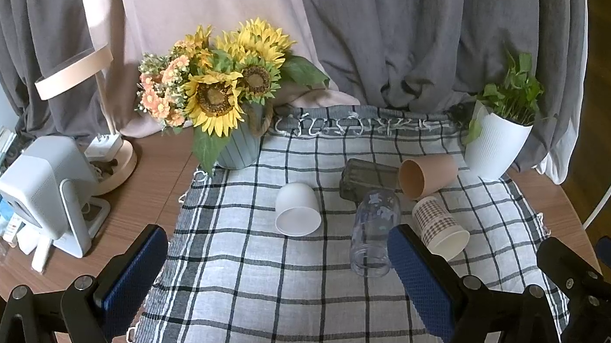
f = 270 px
### I need the width of the white cup at (298,216). Roughly is fine. Spell it out.
Six centimetres

### Depth reading at the tan cup at (422,176)? Roughly is fine. Spell it out.
Forty-two centimetres

### How far away does the patterned paper cup at (443,236) sit from the point where this was shot? Roughly is fine. Spell it out.
Thirty centimetres

### Distance between the patterned paper cup at (443,236) and the white cup at (298,216) please
Roughly is fine. Spell it out.
Twenty-one centimetres

